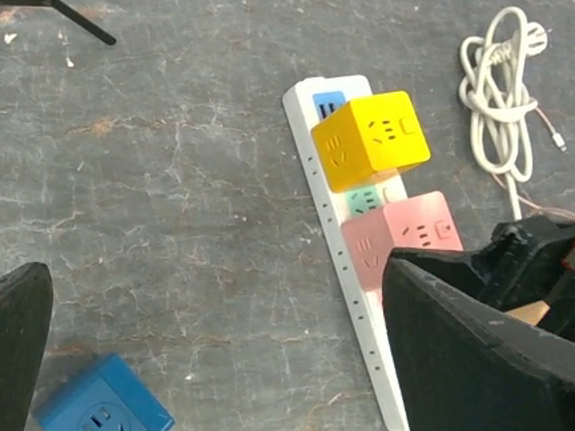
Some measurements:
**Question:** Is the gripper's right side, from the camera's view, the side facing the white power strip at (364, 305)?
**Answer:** Yes

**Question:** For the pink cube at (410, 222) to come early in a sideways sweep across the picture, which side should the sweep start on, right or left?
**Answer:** Right

